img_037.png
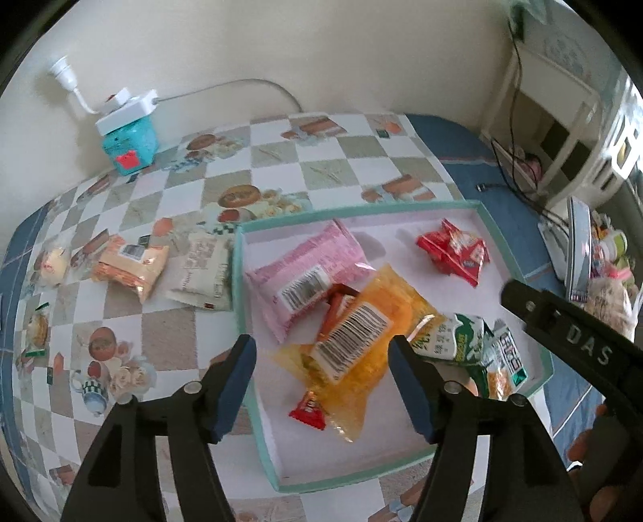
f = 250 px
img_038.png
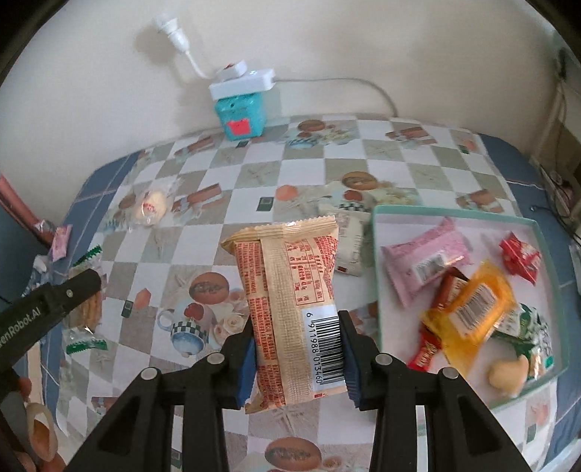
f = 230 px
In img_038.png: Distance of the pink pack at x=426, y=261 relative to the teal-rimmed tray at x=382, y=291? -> 5.5 cm
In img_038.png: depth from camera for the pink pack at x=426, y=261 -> 19.0 cm
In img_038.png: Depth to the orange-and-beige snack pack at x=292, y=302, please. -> 9.4 cm
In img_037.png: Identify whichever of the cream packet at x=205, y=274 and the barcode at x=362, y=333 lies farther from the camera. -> the cream packet
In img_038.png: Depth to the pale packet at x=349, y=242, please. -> 23.6 cm
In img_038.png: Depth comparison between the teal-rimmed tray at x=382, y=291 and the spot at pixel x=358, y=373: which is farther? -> the teal-rimmed tray at x=382, y=291
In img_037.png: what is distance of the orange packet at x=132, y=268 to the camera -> 19.6 cm
